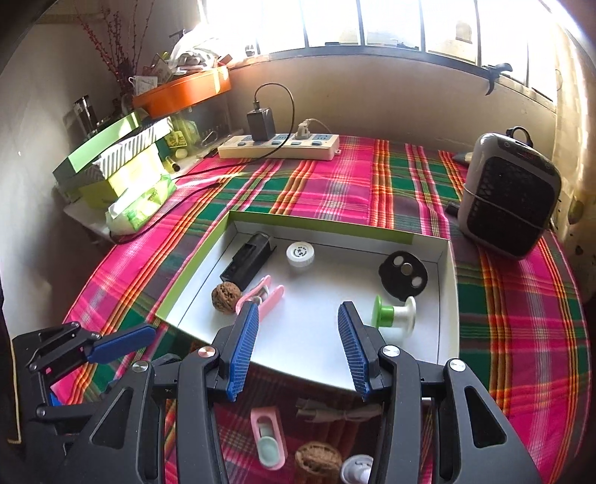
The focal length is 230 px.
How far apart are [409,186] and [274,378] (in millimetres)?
308

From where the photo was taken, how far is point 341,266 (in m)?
0.22

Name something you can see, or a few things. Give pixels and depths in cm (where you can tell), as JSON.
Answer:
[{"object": "walnut", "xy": [225, 295], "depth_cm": 18.9}, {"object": "charger", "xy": [279, 146], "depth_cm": 40.1}, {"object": "tissue pack", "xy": [142, 203], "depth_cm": 32.0}, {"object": "small grey heater", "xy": [510, 197]}, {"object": "white cap", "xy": [300, 255], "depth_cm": 21.7}, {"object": "tied beige cord", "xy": [335, 414]}]

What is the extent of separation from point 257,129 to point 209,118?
0.22m

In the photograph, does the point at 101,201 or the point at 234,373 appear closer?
the point at 234,373

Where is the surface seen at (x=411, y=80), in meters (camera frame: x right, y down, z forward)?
(0.251, -0.360, 0.371)

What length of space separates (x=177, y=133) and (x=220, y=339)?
0.60 meters

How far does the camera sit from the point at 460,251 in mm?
215

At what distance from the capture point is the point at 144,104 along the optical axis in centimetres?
43.2

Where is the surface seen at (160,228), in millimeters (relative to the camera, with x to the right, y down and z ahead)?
(-216, -23, 315)

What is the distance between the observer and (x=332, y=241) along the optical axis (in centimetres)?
23.6

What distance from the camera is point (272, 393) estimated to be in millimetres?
148

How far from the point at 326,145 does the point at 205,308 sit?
0.33 m

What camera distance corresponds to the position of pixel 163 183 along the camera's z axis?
0.35 metres

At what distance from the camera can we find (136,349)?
12.2 centimetres

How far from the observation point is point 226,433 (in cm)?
12.4

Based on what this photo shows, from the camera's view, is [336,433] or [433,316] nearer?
[336,433]

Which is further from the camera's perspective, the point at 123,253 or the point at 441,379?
the point at 123,253
